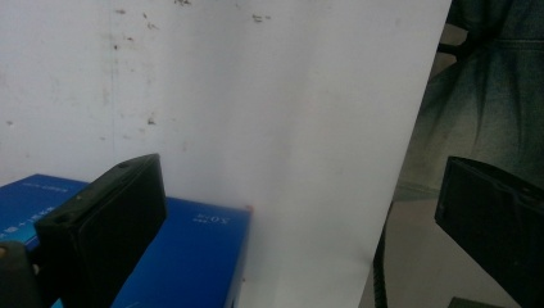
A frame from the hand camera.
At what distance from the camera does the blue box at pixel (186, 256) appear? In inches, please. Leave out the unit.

9

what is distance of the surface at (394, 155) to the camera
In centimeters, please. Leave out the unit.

28

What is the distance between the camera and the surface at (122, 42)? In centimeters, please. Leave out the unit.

26

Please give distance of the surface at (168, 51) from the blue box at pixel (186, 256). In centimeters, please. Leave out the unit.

18

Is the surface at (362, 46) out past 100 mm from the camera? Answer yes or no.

yes

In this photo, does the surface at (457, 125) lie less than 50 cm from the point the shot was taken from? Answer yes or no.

yes

